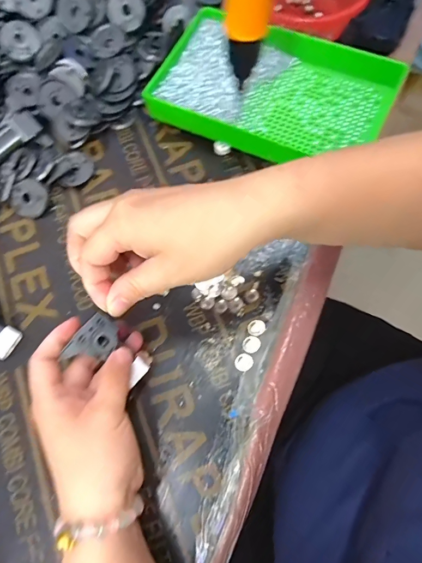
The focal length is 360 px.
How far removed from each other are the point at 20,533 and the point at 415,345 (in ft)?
1.658

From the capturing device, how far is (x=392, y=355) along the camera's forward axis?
1.653 feet

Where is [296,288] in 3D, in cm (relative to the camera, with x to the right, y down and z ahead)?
(8.4, 0.7, 36.3)

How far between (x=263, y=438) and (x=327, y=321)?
26.5 centimetres

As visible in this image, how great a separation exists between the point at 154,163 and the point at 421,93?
43.55 inches

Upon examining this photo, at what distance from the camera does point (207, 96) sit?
0.418m

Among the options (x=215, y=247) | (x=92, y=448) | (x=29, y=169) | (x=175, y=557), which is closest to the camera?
(x=215, y=247)

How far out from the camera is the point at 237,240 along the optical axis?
22.3cm

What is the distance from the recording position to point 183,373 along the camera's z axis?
34.2 cm

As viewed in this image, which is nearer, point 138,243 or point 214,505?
point 138,243

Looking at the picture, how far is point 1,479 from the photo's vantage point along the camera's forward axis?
1.017 ft

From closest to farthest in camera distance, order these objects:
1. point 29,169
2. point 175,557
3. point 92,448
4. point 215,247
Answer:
point 215,247 < point 92,448 < point 175,557 < point 29,169

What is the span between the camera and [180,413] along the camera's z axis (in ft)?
1.080

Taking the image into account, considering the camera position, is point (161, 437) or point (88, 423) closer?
point (88, 423)

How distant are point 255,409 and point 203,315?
100mm

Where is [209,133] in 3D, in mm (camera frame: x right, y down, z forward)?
(-2, -161, 405)

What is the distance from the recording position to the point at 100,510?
0.753 ft

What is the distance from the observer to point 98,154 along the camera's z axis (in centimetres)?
42.1

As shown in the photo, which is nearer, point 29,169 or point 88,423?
point 88,423

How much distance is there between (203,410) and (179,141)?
0.297 metres

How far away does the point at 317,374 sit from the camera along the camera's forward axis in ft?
1.709

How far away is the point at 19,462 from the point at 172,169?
13.04 inches

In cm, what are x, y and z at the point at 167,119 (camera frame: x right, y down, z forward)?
(-5.0, -18.1, 41.4)
